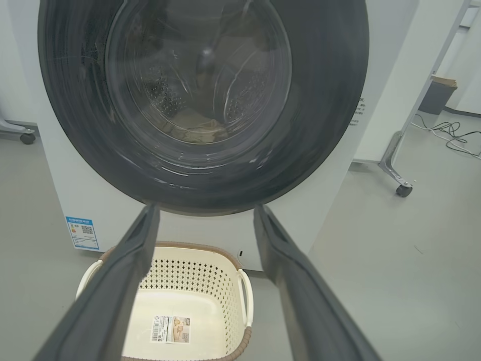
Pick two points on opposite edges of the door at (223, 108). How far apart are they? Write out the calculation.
Physical size ~ 46.2 cm
Edge pixels: (52, 108), (355, 108)
Size in pixels = 355 - 52 = 303 px
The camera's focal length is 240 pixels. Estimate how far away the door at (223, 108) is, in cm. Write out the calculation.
Distance from the camera = focal length * physical size / size in pixels = 240 * 46.2 / 303 = 36.6 cm
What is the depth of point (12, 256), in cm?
63.6
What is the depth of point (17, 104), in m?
1.13
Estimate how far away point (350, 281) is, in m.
0.65
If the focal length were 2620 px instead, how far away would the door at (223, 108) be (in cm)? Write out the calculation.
Distance from the camera = focal length * physical size / size in pixels = 2620 * 46.2 / 303 = 399.5 cm
